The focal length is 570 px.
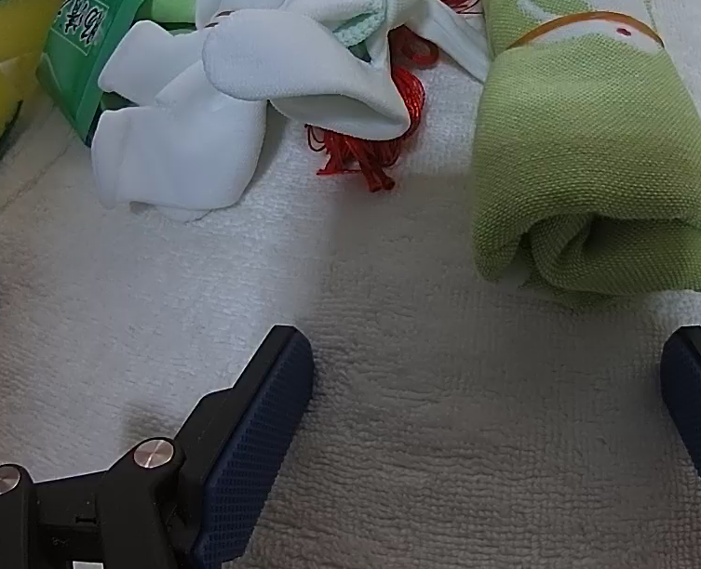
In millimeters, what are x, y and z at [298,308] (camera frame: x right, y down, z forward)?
(-12, 6, 134)

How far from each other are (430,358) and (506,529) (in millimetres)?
40

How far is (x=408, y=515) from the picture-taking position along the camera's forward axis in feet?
0.34

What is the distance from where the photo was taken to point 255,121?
5.77 inches

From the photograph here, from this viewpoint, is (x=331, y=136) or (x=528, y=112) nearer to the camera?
(x=528, y=112)

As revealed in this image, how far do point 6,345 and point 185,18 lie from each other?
0.12m

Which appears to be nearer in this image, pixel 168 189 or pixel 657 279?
pixel 657 279

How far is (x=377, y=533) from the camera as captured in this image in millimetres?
104

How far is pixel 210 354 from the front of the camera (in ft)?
0.43

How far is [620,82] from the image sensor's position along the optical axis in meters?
0.10

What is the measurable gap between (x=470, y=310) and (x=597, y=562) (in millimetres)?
61

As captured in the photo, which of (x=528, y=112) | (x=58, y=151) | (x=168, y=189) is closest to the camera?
(x=528, y=112)

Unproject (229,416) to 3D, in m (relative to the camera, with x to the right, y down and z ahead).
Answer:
(-0.020, 0.022, 0.092)

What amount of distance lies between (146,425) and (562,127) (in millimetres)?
111

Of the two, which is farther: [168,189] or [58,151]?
[58,151]

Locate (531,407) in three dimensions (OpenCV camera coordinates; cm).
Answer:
(3.5, 2.6, 11.1)

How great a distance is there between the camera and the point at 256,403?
9.6cm

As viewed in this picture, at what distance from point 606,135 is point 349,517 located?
0.288 feet

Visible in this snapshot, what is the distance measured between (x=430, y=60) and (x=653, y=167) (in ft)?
0.32

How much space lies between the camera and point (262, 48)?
0.10m

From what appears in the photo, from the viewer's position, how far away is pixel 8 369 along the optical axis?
0.462ft

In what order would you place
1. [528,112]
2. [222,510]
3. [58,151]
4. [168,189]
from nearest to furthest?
[222,510]
[528,112]
[168,189]
[58,151]

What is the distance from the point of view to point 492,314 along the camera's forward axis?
0.12 m
